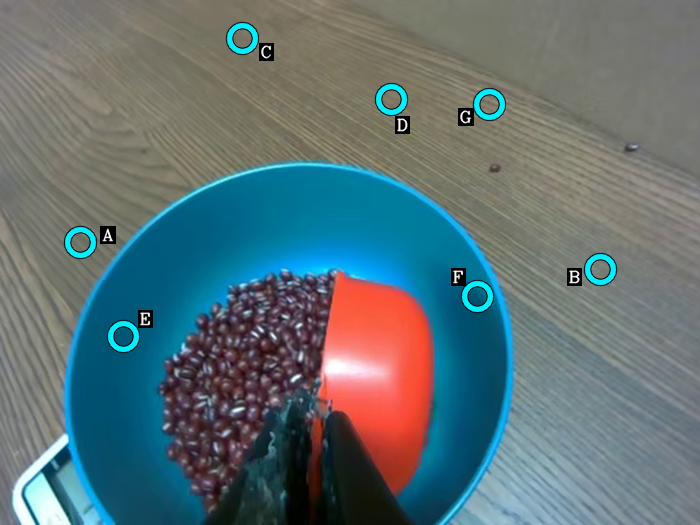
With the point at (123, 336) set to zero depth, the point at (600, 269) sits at 10.0 cm.
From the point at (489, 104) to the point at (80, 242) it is 33.2 cm.
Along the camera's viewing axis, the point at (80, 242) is 33.4 cm out.
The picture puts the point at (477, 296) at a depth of 18.9 cm.
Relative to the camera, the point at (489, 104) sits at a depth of 38.5 cm.
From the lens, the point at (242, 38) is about 45.7 cm away.
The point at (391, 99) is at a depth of 39.5 cm.
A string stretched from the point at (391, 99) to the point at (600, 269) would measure 20.7 cm.
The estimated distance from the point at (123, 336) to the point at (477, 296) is 15.1 cm.
